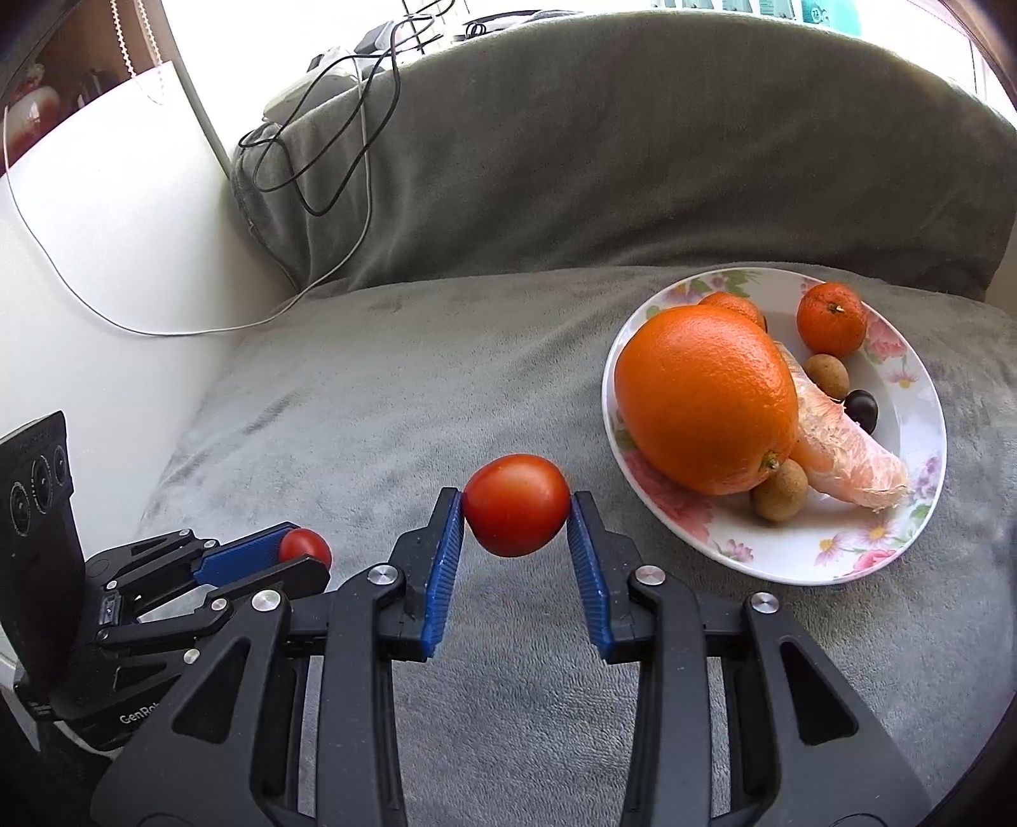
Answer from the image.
The straight-line distance between the larger red tomato near (516,503) and the peeled pomelo segment near (845,455) is 12.7 cm.
Measured across, the larger red tomato comes to 3.1 cm.
The range from the camera to the larger red tomato is 10.6 cm.
The z-distance from the camera to the peeled pomelo segment is 10.8 cm.
